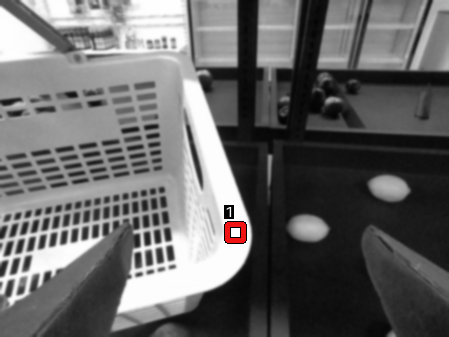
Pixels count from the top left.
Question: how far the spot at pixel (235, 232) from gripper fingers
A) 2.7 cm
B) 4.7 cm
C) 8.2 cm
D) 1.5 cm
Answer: C) 8.2 cm

